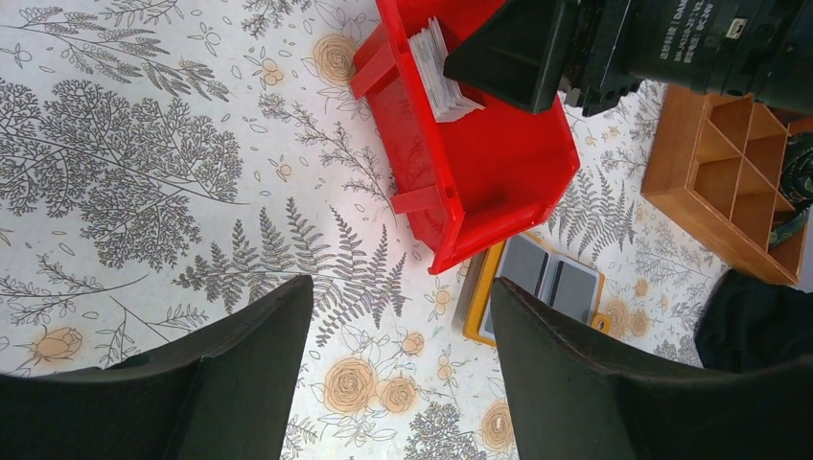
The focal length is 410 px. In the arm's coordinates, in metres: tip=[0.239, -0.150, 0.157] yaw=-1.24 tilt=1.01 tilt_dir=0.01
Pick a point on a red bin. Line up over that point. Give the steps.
Red bin: pixel (483, 168)
Spot straight below the gripper: (306, 273)
Gap right in the picture: about 0.147 m
Gap up in the picture: about 0.087 m
Picture right, in the arm's axes = (cos(yaw), sin(yaw)) = (cos(-1.24), sin(-1.24)) = (0.325, -0.946)
Picture up, in the arm's axes = (-sin(yaw), cos(yaw)) = (0.946, 0.325)
Move = gap right * picture right + gap up * picture up = 0.147 * (0.325, -0.946) + 0.087 * (0.946, 0.325) = (0.130, -0.111) m
New position = tip + move = (0.239, -0.150) + (0.130, -0.111) = (0.369, -0.261) m
Distance to move = sqrt(0.130^2 + (-0.111)^2) = 0.171 m
Lined up before moving (within 0.02 m)? 0.171 >= 0.02, so no
